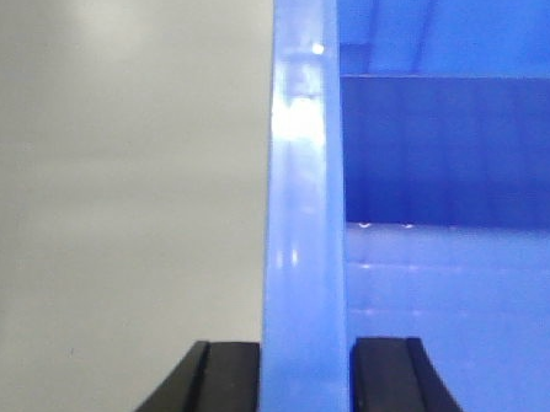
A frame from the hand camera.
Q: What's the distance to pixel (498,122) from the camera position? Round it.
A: 0.32 m.
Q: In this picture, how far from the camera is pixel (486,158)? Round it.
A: 0.31 m.
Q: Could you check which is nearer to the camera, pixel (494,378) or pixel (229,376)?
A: Pixel (229,376).
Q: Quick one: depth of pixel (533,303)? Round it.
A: 0.28 m.
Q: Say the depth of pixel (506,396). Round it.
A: 0.26 m.
